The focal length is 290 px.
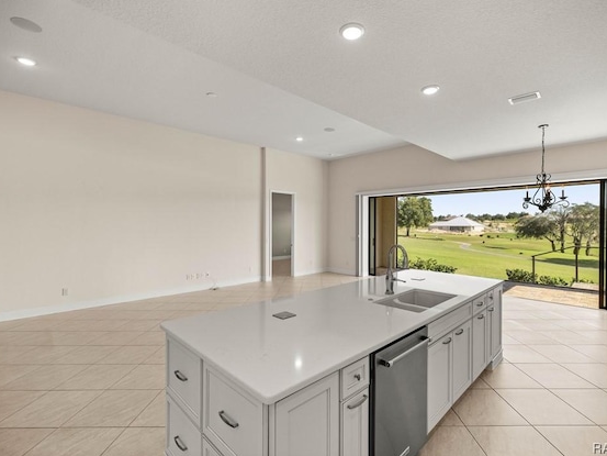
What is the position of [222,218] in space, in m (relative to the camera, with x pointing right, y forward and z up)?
(-1.63, 6.12, 0.20)

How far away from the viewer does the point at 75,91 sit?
3.98 metres

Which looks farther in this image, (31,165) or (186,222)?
(186,222)

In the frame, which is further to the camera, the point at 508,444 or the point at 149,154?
the point at 149,154

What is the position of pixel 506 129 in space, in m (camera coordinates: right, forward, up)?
(2.64, 3.61, 1.28)

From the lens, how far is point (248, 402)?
0.99 m

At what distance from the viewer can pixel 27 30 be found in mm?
2703

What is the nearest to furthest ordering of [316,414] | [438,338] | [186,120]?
[316,414] < [438,338] < [186,120]

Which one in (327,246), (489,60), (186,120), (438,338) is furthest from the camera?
(327,246)

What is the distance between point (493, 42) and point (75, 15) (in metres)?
3.22

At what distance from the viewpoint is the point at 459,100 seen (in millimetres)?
2826

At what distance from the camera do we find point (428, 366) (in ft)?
5.27

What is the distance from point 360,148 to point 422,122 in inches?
123

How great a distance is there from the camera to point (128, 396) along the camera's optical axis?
2374 mm

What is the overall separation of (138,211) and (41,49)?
2.56m

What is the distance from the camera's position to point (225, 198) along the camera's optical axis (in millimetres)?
6158

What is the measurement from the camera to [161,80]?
3.55 m

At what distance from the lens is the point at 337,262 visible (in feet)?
25.4

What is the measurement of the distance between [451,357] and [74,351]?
359 centimetres

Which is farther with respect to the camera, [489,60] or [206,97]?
[206,97]

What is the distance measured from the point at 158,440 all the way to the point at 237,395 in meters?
1.32

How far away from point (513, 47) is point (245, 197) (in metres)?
5.31

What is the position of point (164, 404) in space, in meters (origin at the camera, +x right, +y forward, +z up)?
(-1.01, 2.24, -1.30)
